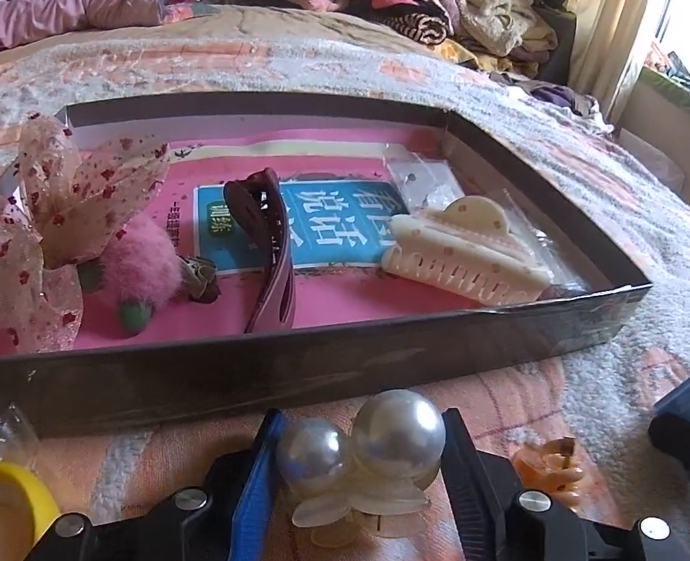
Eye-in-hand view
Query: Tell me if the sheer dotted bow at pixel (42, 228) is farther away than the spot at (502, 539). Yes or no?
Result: yes
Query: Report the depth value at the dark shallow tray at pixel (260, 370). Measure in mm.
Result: approximately 111 mm
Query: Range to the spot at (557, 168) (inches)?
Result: approximately 15.1 in
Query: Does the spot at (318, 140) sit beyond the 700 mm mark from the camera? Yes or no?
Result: no
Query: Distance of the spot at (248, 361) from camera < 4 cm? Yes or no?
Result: no
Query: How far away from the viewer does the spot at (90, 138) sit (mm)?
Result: approximately 242 mm
